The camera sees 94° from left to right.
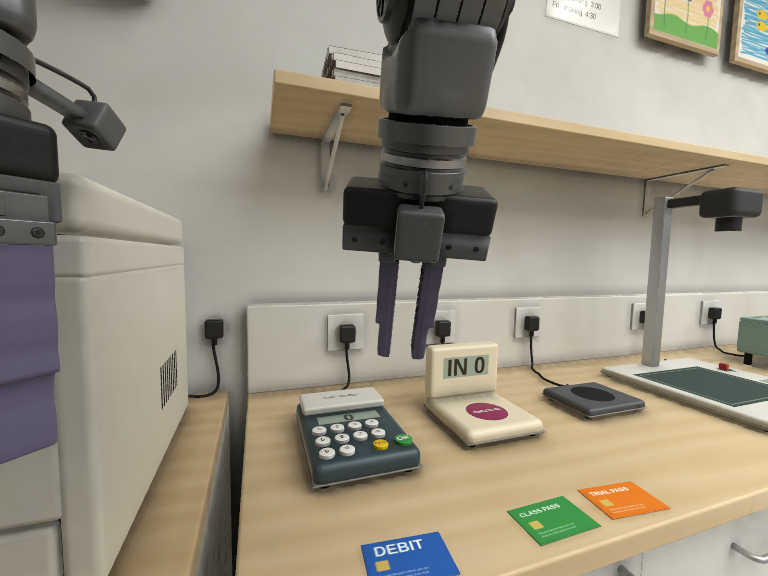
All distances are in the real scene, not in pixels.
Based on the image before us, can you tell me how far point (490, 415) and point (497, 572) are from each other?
287 millimetres

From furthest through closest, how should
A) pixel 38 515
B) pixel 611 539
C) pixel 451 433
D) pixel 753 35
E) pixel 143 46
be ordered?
pixel 753 35
pixel 143 46
pixel 451 433
pixel 611 539
pixel 38 515

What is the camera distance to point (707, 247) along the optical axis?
1280mm

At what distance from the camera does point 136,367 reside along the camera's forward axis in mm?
400

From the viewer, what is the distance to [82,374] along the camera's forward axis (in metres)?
0.293

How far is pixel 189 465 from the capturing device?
508 millimetres

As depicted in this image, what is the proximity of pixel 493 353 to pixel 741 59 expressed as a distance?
4.588 ft

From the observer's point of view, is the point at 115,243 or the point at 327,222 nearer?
the point at 115,243

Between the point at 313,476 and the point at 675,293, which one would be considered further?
the point at 675,293

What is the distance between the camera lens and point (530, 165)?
1.002m

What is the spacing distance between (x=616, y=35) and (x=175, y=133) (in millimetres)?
1229

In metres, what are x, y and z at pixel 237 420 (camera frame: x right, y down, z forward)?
(-0.327, 0.295, 0.804)

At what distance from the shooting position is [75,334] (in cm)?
28.9

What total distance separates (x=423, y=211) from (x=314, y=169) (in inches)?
25.02

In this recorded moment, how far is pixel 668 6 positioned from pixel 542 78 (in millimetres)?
489

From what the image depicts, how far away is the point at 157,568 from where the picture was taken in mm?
341

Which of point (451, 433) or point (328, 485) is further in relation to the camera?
point (451, 433)

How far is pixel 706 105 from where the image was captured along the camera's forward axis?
121.4 centimetres

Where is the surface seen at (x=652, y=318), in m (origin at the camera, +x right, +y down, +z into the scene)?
(0.694, 0.079, 0.933)

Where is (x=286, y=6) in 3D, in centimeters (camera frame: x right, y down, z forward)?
(-20.6, -59.6, 76.4)

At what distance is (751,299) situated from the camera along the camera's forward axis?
1.325 m

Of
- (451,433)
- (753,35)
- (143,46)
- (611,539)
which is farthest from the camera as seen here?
(753,35)

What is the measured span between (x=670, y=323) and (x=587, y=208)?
500 millimetres
